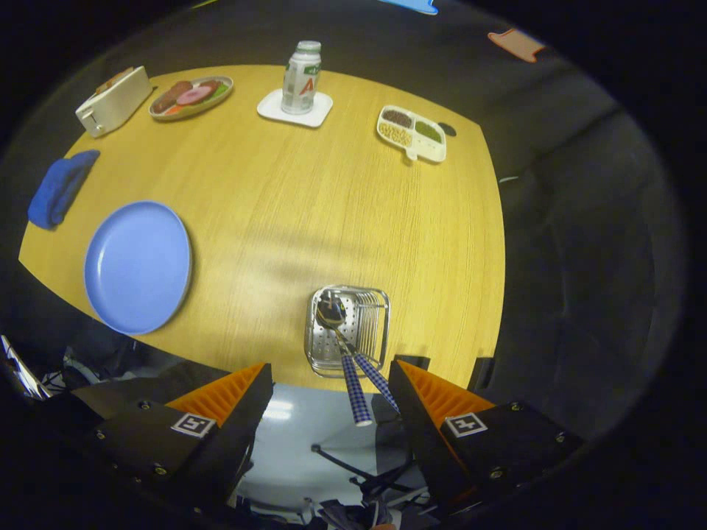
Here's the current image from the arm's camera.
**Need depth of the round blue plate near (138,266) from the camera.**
The round blue plate near (138,266) is at a depth of 23.4 cm.

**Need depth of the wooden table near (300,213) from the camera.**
The wooden table near (300,213) is at a depth of 32.1 cm.

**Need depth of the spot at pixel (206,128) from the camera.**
The spot at pixel (206,128) is at a depth of 30.6 cm.

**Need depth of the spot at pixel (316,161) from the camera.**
The spot at pixel (316,161) is at a depth of 34.6 cm.

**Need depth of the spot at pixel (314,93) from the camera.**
The spot at pixel (314,93) is at a depth of 31.5 cm.

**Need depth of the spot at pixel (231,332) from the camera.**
The spot at pixel (231,332) is at a depth of 26.4 cm.

